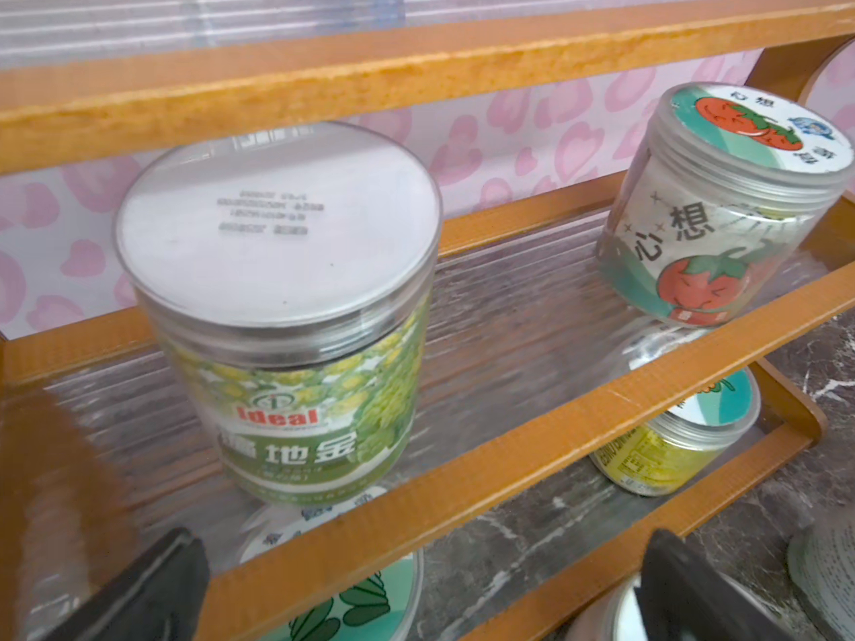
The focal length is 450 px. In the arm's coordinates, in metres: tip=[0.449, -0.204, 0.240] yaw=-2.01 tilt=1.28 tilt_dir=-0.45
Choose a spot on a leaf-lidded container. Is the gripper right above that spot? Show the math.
Leaf-lidded container: pixel (345, 619)
Going straight down, the gripper lands at: (407, 631)
Offset right in the picture: about -0.024 m
Offset up in the picture: about 0.015 m
Picture right, in the arm's axes = (cos(yaw), sin(yaw)) = (cos(-2.01), sin(-2.01)) = (-0.425, -0.905)
Picture up, in the arm's axes = (-sin(yaw), cos(yaw)) = (0.905, -0.425)
Move = offset right * picture right + offset up * picture up = -0.024 * (-0.425, -0.905) + 0.015 * (0.905, -0.425) = (0.024, 0.015) m
Target = tip + move = (0.449, -0.204) + (0.024, 0.015) = (0.473, -0.189) m
Distance to move = sqrt(0.024^2 + 0.015^2) = 0.028 m
Lined up (within 0.02 m)? 0.028 >= 0.02, so no
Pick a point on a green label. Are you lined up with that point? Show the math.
Green label: pixel (319, 429)
Going straight down, the gripper lands at: (407, 631)
Offset right in the picture: about -0.027 m
Offset up in the picture: about 0.032 m
Picture right, in the arm's axes = (cos(yaw), sin(yaw)) = (cos(-2.01), sin(-2.01)) = (-0.425, -0.905)
Picture up, in the arm's axes = (-sin(yaw), cos(yaw)) = (0.905, -0.425)
Move = offset right * picture right + offset up * picture up = -0.027 * (-0.425, -0.905) + 0.032 * (0.905, -0.425) = (0.040, 0.011) m
Target = tip + move = (0.449, -0.204) + (0.040, 0.011) = (0.489, -0.193) m
Distance to move = sqrt(0.040^2 + 0.011^2) = 0.041 m
Lined up (within 0.02 m)? 0.041 >= 0.02, so no
